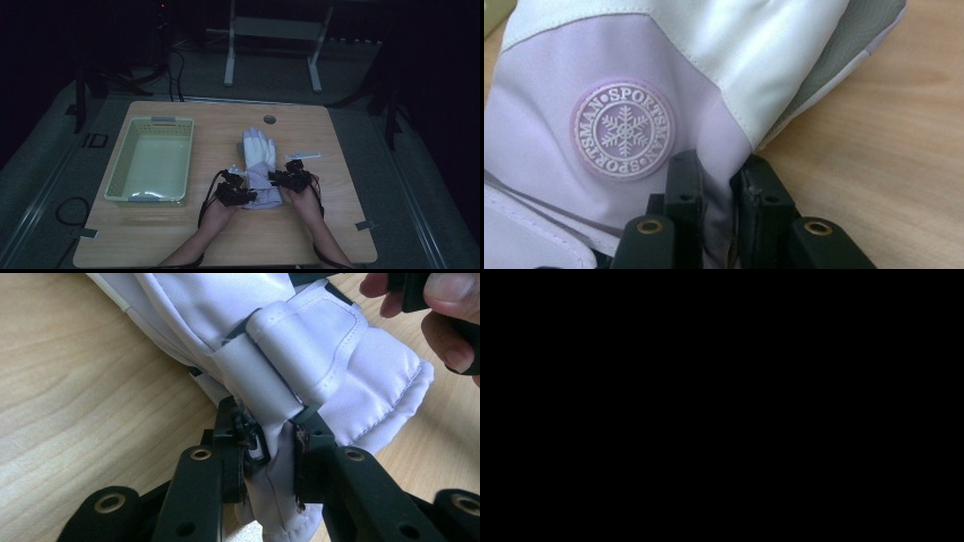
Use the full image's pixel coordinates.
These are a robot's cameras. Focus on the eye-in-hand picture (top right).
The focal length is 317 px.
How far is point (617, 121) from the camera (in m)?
0.09
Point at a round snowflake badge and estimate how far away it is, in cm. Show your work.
Pixel: (624, 130)
Endpoints: (622, 80), (622, 178)
Size in the image = 178 − 80 = 98 px
Actual size ≈ 2.8 cm
Depth = focal length × actual size ÷ size in the image = 317 × 2.8 ÷ 98 = 9.1 cm
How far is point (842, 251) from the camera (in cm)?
6.2
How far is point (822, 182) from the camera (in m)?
0.14
